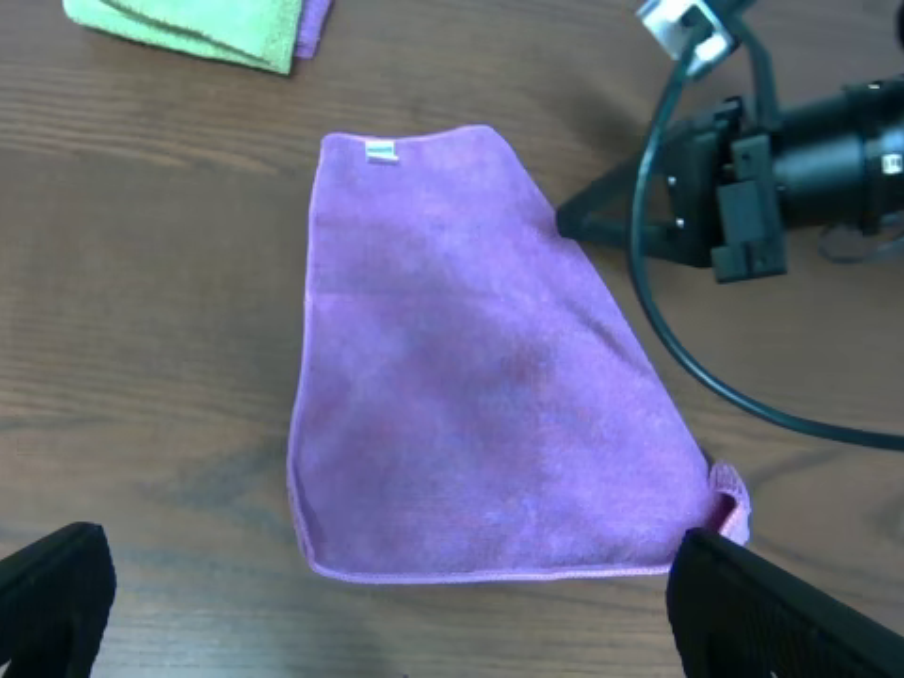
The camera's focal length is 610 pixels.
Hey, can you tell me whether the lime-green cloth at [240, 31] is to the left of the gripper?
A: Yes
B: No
A
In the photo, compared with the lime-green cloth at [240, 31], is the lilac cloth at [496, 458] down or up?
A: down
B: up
A
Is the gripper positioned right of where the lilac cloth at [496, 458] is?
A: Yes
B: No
B
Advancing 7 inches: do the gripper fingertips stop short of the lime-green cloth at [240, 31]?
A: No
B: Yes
B
